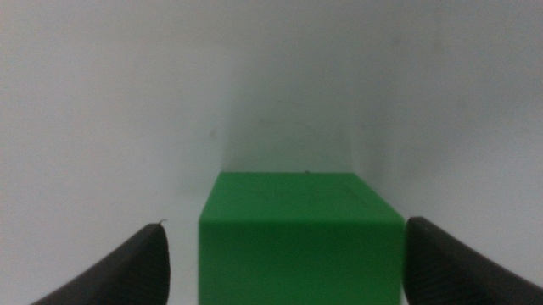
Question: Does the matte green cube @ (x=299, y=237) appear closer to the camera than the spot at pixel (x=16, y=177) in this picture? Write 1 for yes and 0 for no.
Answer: 1

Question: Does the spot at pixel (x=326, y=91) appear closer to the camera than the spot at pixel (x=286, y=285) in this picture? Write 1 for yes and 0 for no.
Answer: 0

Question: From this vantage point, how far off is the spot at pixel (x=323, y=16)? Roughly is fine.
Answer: 0.14 meters

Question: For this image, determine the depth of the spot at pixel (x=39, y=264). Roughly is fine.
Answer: 0.15 meters

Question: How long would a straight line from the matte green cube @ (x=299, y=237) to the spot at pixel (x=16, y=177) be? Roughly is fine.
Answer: 0.11 meters

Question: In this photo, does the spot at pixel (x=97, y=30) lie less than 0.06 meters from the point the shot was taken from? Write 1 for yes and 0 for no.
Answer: 0

